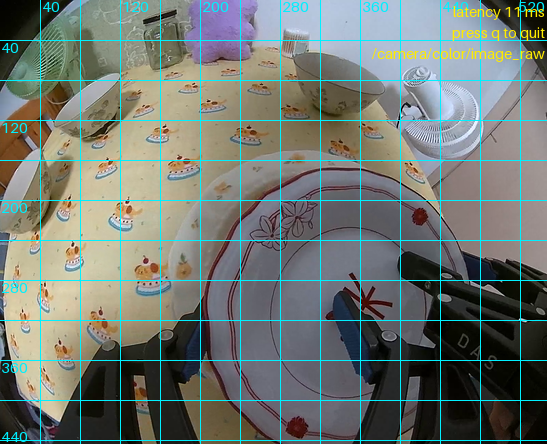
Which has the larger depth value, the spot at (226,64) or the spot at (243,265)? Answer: The spot at (226,64).
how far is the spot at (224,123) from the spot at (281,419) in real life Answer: 11 inches.
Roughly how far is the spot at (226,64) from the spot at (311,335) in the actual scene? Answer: 18 inches.
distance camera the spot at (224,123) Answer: 9 inches.
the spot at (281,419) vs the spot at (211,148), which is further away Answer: The spot at (211,148).
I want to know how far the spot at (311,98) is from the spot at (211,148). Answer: 6 inches.
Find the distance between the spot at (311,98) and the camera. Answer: 9 inches.
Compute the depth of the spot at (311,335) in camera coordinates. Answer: 4 inches.
